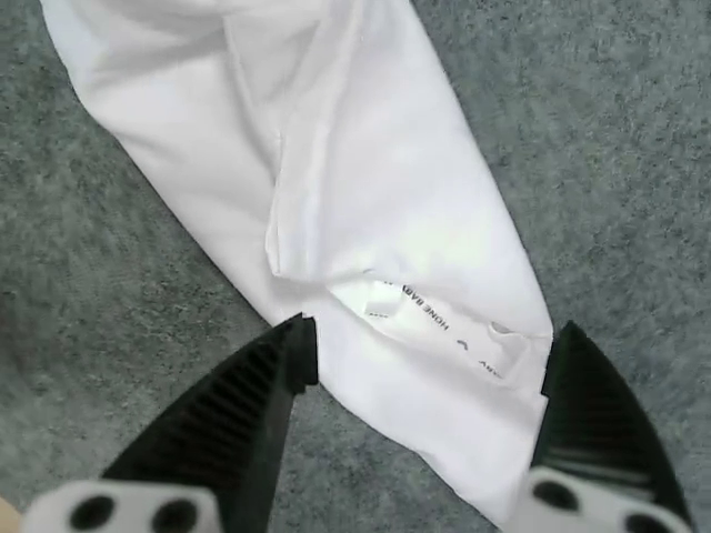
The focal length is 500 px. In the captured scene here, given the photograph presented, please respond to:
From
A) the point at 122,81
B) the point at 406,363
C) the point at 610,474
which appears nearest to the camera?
the point at 610,474

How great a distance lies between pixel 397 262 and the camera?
0.219 m

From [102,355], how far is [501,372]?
0.612 ft

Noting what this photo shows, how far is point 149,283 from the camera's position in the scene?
22.3 centimetres

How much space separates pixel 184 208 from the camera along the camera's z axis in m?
0.214

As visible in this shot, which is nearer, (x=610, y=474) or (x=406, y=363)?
(x=610, y=474)

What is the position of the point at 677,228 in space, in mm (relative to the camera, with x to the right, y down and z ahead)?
(150, -14, 232)

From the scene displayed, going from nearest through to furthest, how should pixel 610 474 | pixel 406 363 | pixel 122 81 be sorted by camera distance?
pixel 610 474 → pixel 122 81 → pixel 406 363

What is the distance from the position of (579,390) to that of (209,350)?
174mm

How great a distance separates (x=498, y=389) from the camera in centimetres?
24.7

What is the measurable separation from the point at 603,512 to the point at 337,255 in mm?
154

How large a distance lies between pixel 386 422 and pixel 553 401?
16.3cm

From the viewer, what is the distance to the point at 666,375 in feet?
0.828

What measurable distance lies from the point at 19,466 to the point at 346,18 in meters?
0.253

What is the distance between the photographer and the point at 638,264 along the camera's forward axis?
236mm

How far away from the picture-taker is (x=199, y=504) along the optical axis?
7.3 cm

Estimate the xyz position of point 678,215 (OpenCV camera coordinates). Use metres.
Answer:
(0.150, -0.020, 0.230)

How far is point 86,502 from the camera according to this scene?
7.2 centimetres

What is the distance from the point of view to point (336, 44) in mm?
190

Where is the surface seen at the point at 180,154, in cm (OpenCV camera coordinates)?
(-6.9, -4.3, 20.7)

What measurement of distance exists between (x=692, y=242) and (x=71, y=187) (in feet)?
0.905

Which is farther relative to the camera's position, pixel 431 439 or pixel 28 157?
pixel 431 439
